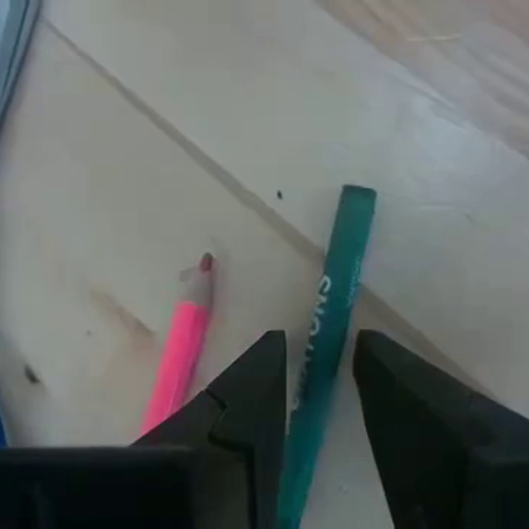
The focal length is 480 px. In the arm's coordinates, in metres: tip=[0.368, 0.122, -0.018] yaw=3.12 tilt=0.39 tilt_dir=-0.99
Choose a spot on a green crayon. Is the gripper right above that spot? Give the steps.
Green crayon: pixel (332, 332)
Where the gripper would land: (325, 350)
Offset right in the image ≈ 0.002 m
Offset up in the image ≈ 0.005 m
Image right, in the arm's axes = (cos(yaw), sin(yaw)) = (cos(3.12), sin(3.12)) = (-1.000, 0.022)
Image up, in the arm's axes = (-sin(yaw), cos(yaw)) = (-0.022, -1.000)
Move = offset right × image right + offset up × image up = 0.002 × (-1.000, 0.022) + 0.005 × (-0.022, -1.000) = (-0.002, -0.005) m
Goal = tip + move = (0.368, 0.122) + (-0.002, -0.005) = (0.366, 0.117) m
Length of the move = √((-0.002)² + (-0.005)²) = 0.005 m
Lined up (within 0.02 m)? 0.005 < 0.02, so yes
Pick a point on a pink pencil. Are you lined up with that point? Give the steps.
Pink pencil: pixel (181, 346)
Where the gripper would land: (325, 350)
Offset right in the image ≈ -0.033 m
Offset up in the image ≈ 0.000 m
Image right, in the arm's axes = (cos(yaw), sin(yaw)) = (cos(3.12), sin(3.12)) = (-1.000, 0.022)
Image up, in the arm's axes = (-sin(yaw), cos(yaw)) = (-0.022, -1.000)
Move = offset right × image right + offset up × image up = -0.033 × (-1.000, 0.022) + 0.000 × (-0.022, -1.000) = (0.033, -0.001) m
Goal = tip + move = (0.368, 0.122) + (0.033, -0.001) = (0.401, 0.121) m
Length of the move = √(0.033² + (-0.001)²) = 0.033 m
Lined up (within 0.02 m)? 0.033 ≥ 0.02, so no
